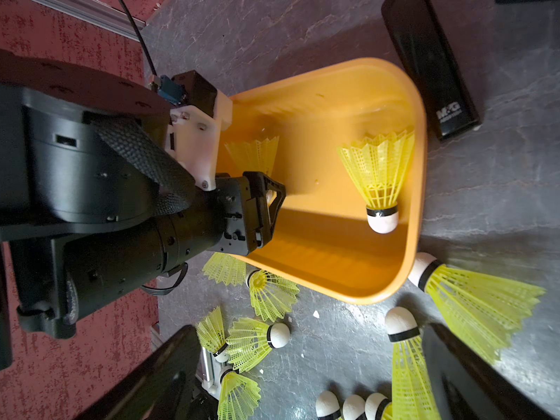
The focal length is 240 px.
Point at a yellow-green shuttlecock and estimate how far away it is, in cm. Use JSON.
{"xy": [254, 337], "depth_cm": 31.0}
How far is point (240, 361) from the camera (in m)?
0.307
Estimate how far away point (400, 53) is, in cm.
16.6
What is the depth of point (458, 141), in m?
0.184
